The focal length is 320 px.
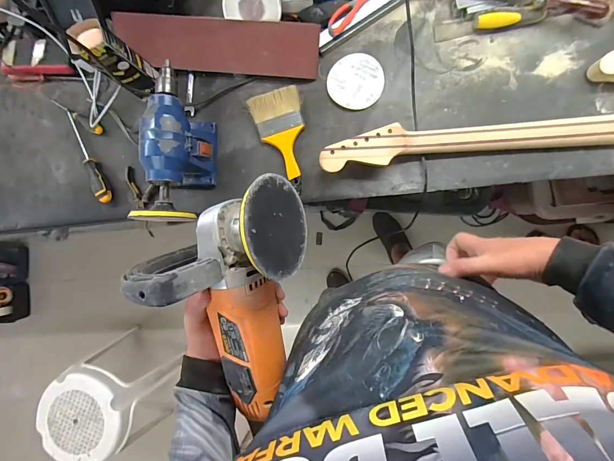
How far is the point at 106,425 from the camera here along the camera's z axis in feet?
3.641

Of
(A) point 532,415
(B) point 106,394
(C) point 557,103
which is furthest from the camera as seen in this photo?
(B) point 106,394

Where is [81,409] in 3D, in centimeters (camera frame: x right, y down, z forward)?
(-78.3, 62.0, 112.8)

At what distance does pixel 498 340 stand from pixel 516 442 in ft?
0.334

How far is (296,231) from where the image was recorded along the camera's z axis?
1.327ft

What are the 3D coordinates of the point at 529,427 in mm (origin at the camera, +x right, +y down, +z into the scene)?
(117, 104, 170)

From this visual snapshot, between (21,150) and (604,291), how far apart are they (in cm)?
118.9

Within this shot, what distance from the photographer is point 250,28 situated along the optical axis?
65.4 centimetres

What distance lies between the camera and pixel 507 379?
0.203 m

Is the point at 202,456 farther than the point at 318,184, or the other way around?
the point at 318,184

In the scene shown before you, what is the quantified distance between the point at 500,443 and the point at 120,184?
0.835m

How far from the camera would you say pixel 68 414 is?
113.1cm

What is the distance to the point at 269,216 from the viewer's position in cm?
35.9

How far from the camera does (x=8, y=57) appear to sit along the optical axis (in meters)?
0.764

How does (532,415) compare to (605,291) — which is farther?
(605,291)

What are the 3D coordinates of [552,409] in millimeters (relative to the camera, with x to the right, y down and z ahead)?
(132, 96, 174)

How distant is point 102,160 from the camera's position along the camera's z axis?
0.777m

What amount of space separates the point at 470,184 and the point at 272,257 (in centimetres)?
48.7

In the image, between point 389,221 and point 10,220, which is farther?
point 389,221

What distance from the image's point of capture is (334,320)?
347 millimetres

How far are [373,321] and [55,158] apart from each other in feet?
2.949

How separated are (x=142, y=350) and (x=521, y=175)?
1685 mm

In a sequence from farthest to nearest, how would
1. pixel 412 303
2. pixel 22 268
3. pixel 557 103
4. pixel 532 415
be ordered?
pixel 22 268, pixel 557 103, pixel 412 303, pixel 532 415
